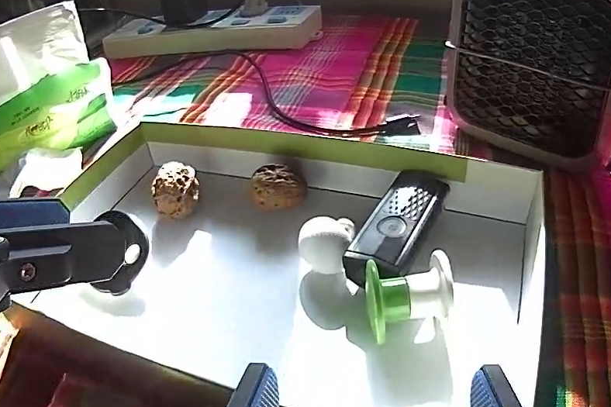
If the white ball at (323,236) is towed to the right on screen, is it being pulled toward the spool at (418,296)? Yes
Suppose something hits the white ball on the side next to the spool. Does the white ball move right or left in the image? Left
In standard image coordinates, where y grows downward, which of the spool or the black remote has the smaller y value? The black remote
